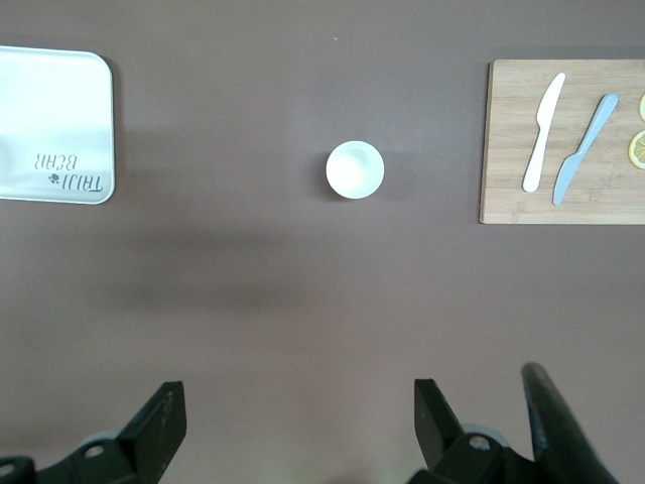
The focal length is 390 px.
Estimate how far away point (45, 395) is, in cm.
65.9
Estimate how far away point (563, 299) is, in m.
0.628
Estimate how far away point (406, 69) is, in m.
0.574
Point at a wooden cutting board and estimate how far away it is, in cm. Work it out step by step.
Pixel: (606, 194)
Edges: (562, 61), (562, 223)
Size in the image = 223 − 61 = 162 px
Physical size ≈ 23.7 cm
Distance = focal length × physical size ÷ size in the image = 390 × 23.7 ÷ 162 = 57.1 cm
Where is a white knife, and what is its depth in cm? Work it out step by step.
Pixel: (547, 106)
Edges: (527, 192), (555, 77)
Size in the image = √((555 − 527)² + (192 − 77)²) = 118 px
Physical size ≈ 16.8 cm
Distance = focal length × physical size ÷ size in the image = 390 × 16.8 ÷ 118 = 55.5 cm
